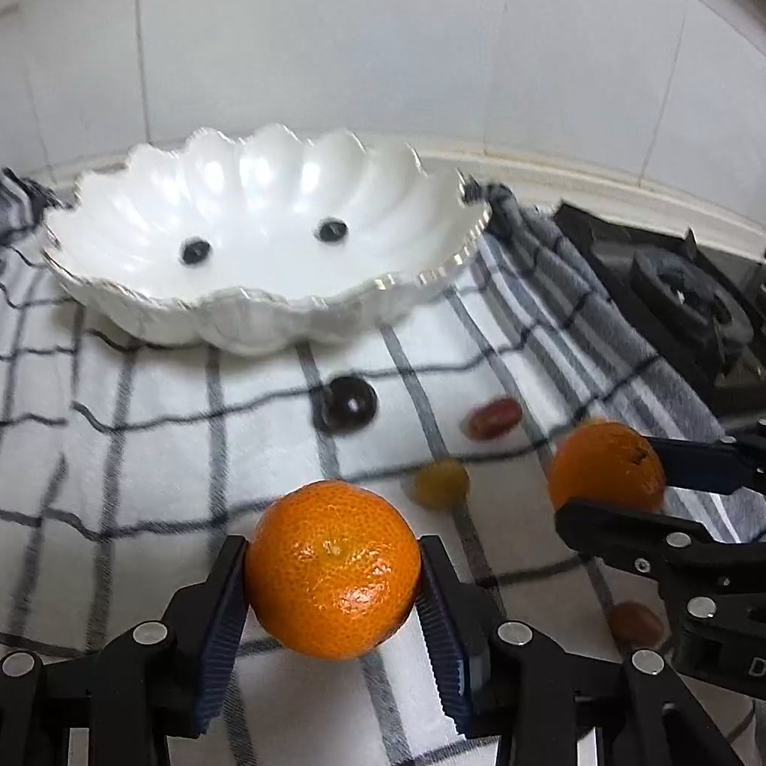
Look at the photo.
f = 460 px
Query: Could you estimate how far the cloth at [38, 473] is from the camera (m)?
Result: 0.197 m or so.
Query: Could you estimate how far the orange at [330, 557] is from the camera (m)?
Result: 0.098 m or so.
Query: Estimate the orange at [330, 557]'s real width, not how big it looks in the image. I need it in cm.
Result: I'd put it at 4.1 cm.
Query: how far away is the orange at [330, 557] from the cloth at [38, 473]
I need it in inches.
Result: Looks like 6.9 in.
